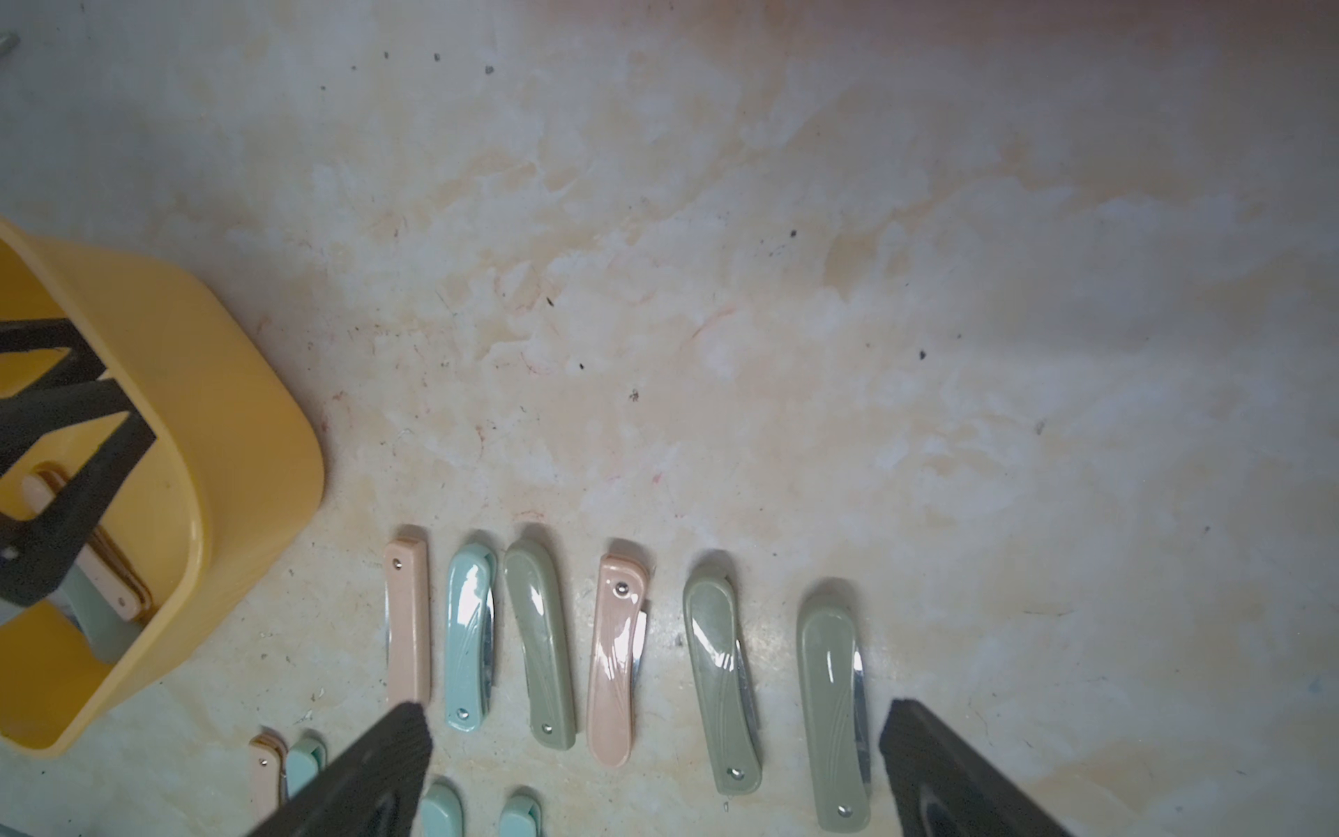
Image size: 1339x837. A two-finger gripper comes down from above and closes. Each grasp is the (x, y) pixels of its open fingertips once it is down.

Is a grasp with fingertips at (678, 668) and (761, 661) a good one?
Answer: Yes

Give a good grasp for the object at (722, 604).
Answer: [[663, 686], [781, 689]]

